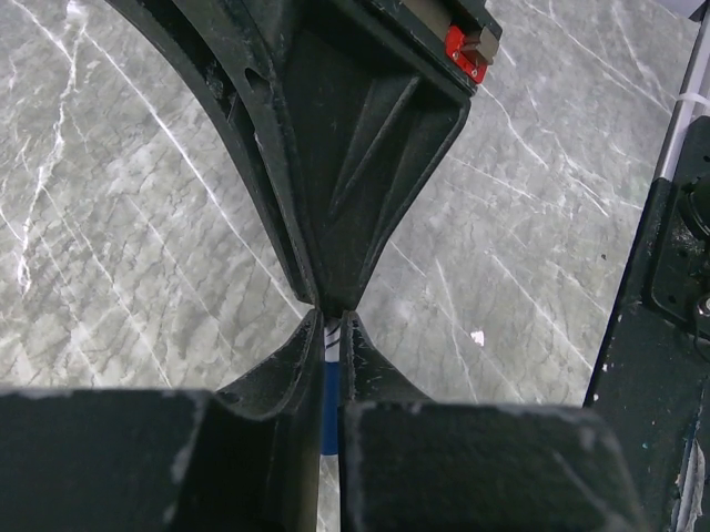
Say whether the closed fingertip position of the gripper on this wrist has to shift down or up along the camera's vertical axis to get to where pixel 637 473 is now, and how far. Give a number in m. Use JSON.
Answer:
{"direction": "down", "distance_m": 0.098}

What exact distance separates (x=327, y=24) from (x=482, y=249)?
21.1 cm

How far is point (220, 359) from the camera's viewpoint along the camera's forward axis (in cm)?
23.3

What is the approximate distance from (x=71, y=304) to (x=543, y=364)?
271 mm

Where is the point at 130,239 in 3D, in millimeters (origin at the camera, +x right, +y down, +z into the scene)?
(-130, -17, 251)

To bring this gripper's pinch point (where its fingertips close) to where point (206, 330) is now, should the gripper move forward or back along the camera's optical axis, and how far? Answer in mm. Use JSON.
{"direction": "forward", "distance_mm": 89}

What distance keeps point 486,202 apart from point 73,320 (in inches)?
10.35

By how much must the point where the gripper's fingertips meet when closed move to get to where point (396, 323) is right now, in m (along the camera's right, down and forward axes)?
(0.031, 0.014, 0.108)

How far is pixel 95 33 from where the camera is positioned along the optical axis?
306 millimetres

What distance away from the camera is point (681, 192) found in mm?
323

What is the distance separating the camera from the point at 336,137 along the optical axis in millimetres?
119

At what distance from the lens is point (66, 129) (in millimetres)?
273

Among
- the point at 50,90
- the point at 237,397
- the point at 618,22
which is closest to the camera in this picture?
the point at 237,397

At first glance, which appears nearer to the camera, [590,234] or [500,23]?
[590,234]

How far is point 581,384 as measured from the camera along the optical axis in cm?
26.0

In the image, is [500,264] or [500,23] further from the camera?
[500,23]

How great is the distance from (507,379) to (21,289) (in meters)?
0.275

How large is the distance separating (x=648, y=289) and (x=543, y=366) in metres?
0.098

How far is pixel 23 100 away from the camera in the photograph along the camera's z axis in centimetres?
27.6

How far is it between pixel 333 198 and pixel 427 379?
0.506 ft

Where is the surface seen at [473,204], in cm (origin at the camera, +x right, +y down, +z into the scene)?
(8.2, -4.4, 29.9)

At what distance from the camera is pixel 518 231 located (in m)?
0.297

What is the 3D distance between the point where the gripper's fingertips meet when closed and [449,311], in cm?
13.3

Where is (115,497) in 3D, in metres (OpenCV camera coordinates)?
(-0.017, 0.016, 0.030)

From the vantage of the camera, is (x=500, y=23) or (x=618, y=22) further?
(x=618, y=22)

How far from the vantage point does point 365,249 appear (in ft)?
0.464

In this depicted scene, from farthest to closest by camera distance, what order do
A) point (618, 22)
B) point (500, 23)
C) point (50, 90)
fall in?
1. point (618, 22)
2. point (500, 23)
3. point (50, 90)
